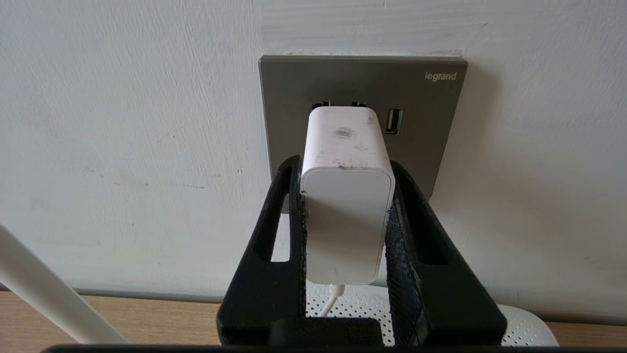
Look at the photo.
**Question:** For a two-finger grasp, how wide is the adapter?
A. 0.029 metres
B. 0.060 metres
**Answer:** A.

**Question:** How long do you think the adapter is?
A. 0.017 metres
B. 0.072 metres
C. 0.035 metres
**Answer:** B.

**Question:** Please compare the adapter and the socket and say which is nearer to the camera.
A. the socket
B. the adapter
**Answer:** B.

